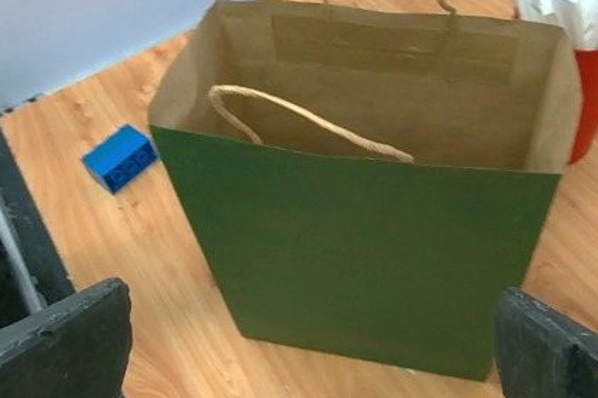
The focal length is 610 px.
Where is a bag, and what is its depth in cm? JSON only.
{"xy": [364, 130], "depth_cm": 44.6}
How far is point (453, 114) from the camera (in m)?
0.42
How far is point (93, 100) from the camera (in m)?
0.72
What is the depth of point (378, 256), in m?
0.37
